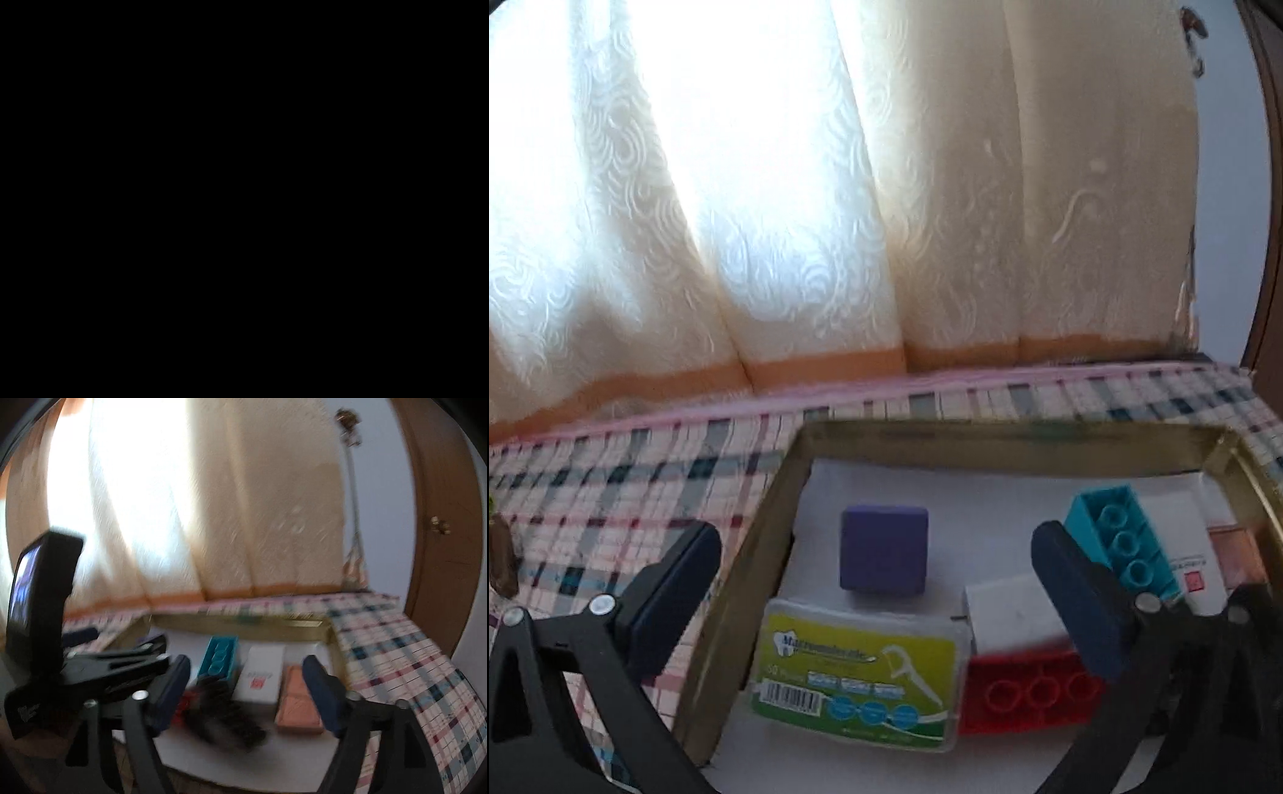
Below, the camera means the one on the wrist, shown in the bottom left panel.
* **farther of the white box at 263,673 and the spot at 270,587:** The spot at 270,587.
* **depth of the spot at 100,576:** 39.3 centimetres.
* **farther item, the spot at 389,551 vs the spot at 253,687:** The spot at 389,551.
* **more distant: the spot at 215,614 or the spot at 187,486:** The spot at 187,486.
